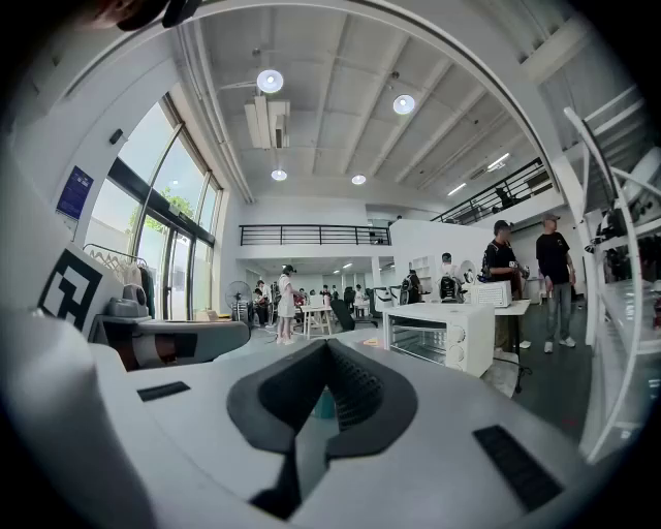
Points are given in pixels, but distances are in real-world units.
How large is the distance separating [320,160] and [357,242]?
11.437 feet

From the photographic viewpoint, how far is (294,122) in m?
3.609

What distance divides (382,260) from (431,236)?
7.264ft

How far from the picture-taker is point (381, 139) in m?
4.468

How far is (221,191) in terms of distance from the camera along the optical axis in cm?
426.6

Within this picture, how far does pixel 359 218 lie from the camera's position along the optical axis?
615.2 centimetres

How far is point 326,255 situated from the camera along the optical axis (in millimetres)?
5702

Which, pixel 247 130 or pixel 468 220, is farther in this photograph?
pixel 468 220

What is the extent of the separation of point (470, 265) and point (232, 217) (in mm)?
6919

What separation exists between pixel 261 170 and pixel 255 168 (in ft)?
0.790

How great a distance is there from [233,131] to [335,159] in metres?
3.643

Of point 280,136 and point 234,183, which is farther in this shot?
point 234,183

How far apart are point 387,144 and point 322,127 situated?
7.589 feet

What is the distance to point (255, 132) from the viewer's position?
3202 millimetres

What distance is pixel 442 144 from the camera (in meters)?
3.974

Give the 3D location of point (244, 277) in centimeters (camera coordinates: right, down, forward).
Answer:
(-312.3, 58.1, 534.8)

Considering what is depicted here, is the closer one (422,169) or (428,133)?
(428,133)

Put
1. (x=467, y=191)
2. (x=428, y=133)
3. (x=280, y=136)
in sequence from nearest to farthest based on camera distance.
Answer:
(x=280, y=136), (x=428, y=133), (x=467, y=191)

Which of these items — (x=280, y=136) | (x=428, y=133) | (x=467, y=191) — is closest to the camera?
(x=280, y=136)

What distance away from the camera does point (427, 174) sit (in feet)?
18.146

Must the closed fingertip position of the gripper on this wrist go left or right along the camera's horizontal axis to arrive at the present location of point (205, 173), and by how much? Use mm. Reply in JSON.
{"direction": "left", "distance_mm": 3451}

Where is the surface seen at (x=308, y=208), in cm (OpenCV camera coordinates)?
(-79.2, -207.7, 583.7)

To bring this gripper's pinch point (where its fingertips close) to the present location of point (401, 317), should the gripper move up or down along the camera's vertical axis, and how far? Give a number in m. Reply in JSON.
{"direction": "down", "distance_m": 0.216}

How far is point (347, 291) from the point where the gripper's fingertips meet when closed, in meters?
4.837

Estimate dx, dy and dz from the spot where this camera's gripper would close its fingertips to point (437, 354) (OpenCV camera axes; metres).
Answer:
(0.556, 0.418, 0.518)

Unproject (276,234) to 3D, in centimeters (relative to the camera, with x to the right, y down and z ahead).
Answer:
(-191.5, -101.2, 548.8)

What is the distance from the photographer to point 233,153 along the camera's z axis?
3.404 m
